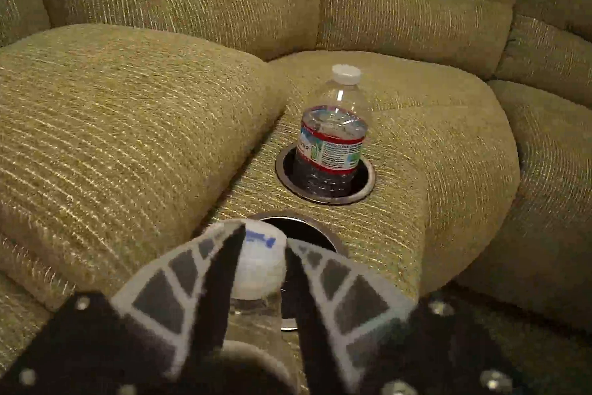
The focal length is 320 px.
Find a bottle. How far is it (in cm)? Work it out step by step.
Position in the image: (335, 118)
Edge pixels: (301, 121), (364, 139)
Size in pixels = √((364 − 301)² + (139 − 121)²) = 66 px
Actual size ≈ 6.2 cm
Distance from the camera = focal length × actual size ÷ size in pixels = 320 × 6.2 ÷ 66 = 30.1 cm
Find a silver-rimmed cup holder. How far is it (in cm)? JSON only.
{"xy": [362, 185], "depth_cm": 33.7}
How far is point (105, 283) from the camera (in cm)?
19.0
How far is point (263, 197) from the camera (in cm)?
31.3
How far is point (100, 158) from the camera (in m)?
0.210
